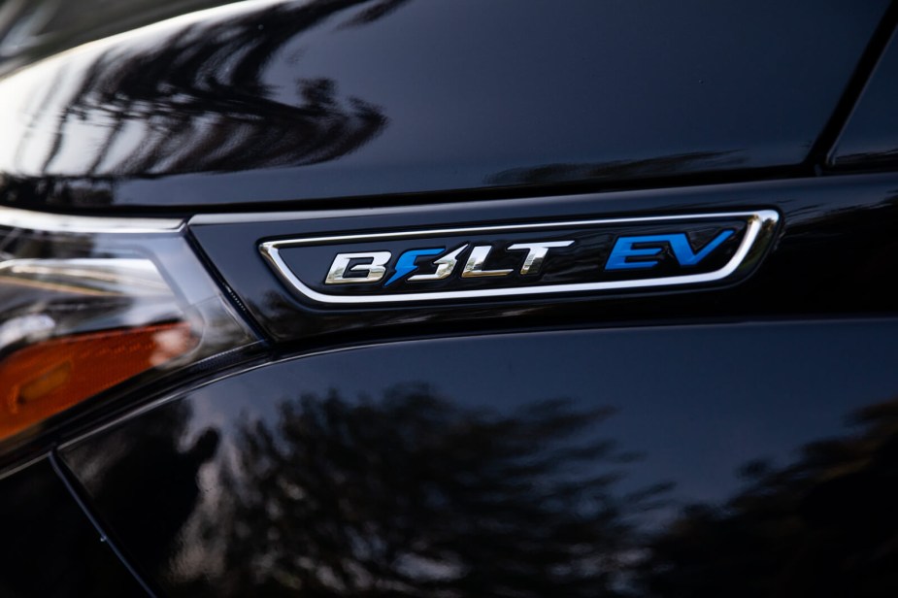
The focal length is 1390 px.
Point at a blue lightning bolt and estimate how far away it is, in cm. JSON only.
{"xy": [410, 262], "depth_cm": 59.5}
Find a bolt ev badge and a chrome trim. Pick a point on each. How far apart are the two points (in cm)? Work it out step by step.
Bolt ev badge: at (523, 256), depth ~ 59.0 cm
Chrome trim: at (741, 256), depth ~ 58.5 cm
Offset in the image plane ~ 9.1 cm
Depth offset = 59.0 - 58.5 = 0.5 cm
Straight-line distance = sqrt(offset in the image plane**2 + depth offset**2) = sqrt(9.1**2 + 0.5**2) = 9.1 cm
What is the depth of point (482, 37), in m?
0.63
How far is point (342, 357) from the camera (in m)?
0.60
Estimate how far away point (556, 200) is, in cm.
59.3
